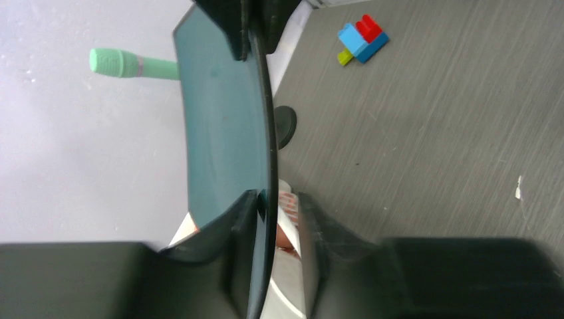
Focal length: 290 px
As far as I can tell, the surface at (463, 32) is 423 millimetres from the camera.
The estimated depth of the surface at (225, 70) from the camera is 162 millimetres.
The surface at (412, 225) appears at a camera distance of 400 millimetres.
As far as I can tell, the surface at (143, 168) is 649 millimetres from the camera.
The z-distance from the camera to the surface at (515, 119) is 345 millimetres.
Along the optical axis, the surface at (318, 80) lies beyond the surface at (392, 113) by 163 millimetres.
